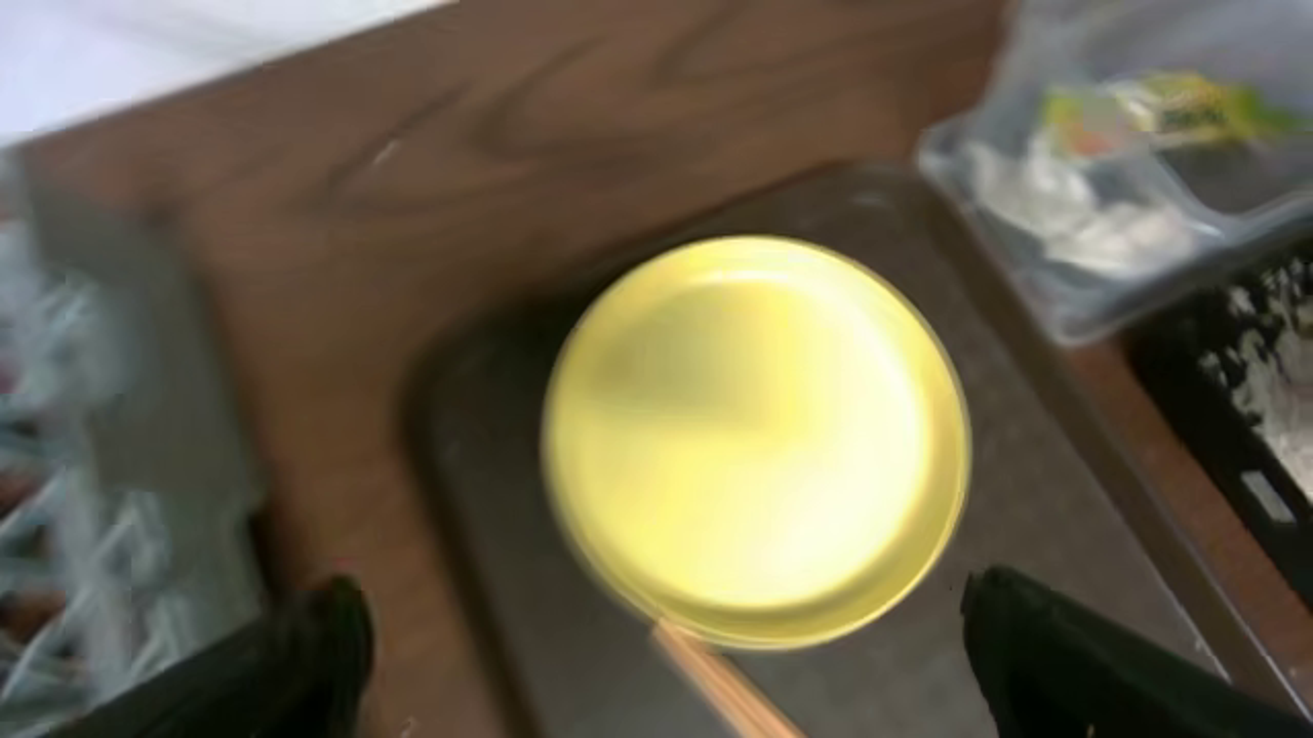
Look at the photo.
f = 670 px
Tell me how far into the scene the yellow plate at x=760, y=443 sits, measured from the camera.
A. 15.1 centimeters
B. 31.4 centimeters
B.
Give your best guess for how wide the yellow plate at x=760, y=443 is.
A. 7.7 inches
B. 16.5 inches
A.
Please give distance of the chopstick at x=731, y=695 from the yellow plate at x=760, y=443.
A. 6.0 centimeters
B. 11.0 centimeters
B.
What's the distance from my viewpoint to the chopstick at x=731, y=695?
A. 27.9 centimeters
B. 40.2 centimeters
A.
